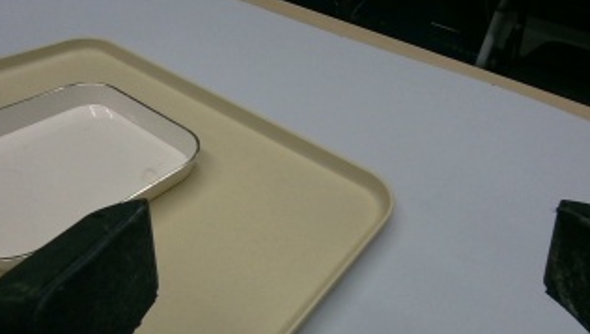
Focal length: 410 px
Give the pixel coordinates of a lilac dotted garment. Not in view.
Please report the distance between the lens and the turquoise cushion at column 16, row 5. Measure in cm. Turquoise cushion not found.
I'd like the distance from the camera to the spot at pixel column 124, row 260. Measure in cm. 7.6 centimetres.
